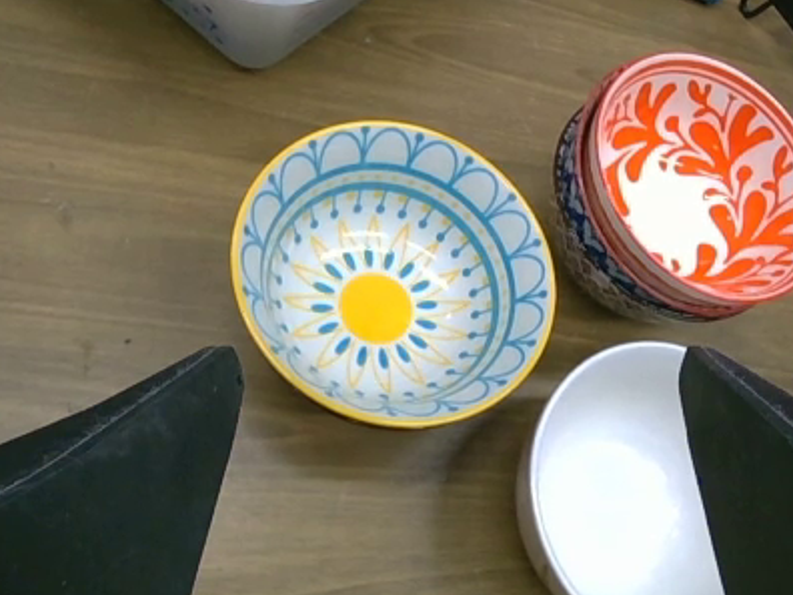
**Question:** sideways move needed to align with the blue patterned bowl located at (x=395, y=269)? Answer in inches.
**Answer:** 1.4 inches to the left

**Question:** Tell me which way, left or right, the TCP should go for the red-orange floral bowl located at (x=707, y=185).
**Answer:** right

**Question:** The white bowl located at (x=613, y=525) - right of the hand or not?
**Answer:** yes

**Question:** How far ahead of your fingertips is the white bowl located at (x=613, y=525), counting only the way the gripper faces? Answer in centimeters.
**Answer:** about 4.8 centimeters

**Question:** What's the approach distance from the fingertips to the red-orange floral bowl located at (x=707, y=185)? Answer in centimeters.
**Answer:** about 19.0 centimeters

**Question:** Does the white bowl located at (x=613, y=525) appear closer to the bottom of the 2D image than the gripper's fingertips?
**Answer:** yes

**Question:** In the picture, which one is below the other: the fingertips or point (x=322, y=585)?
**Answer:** point (x=322, y=585)

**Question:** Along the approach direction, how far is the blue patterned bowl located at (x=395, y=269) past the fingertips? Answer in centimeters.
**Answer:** about 13.4 centimeters

